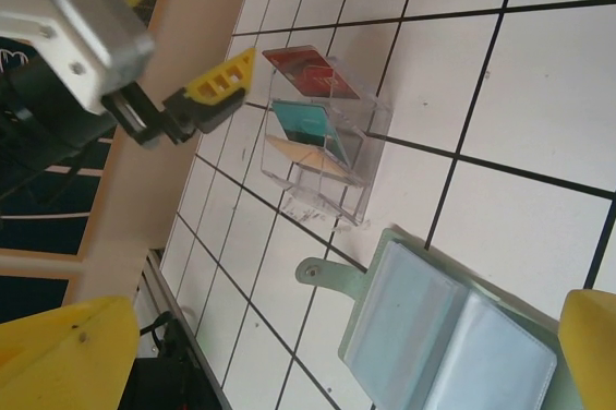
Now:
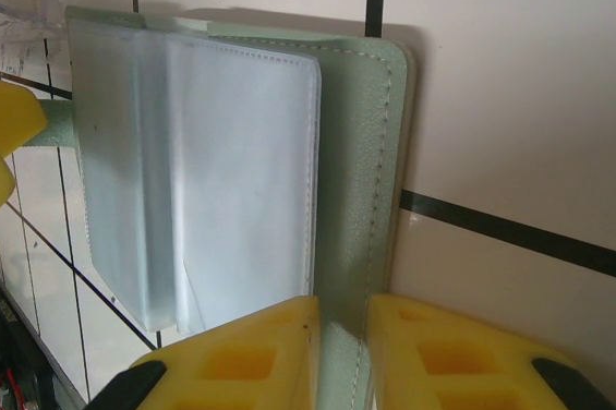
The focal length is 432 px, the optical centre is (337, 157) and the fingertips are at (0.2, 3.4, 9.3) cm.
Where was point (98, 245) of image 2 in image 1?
[363, 366]
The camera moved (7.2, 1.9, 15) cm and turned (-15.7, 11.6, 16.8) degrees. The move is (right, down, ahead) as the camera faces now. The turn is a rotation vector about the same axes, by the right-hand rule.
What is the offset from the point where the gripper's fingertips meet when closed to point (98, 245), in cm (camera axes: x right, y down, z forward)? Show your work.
Match in image 1: (363, 366)
Lens distortion: small
With the camera's turn undone = (363, 366) rotated by (15.7, -11.6, -16.8) degrees = (315, 232)
Disparity in x = 315 - 98 = 217 px
Pixels from centre = 315 - 337 = -22 px
Depth = (focal length × move right - pixels from centre × move ahead) / disparity = (432 × 7.2 - (-22) × 15) / 217 = (3110.4 - (-330)) / 217 = 3440.4 / 217 = 15.9 cm
Right of the camera = (x - centre x) × depth / focal length = (98 - 337) × 15.9 / 432 = -8.8 cm
Down from the camera = (y - centre y) × depth / focal length = (245 - 157) × 15.9 / 432 = 3.2 cm
Offset = (right, down, depth) - fingertips = (-8.8, 3.2, 15.9) - (0.2, 3.4, 9.3) = (-9.0, -0.2, 6.6) cm
Between the fingers? no
